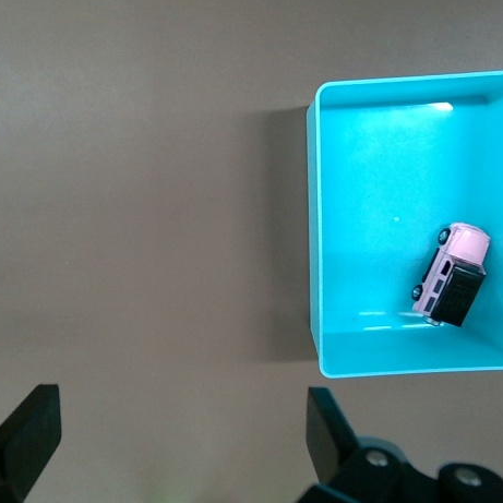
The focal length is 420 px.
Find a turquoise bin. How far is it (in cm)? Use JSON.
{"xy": [412, 156], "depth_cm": 52.9}
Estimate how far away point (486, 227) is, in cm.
52.3
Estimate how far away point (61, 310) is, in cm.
57.7
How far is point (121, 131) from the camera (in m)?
0.531
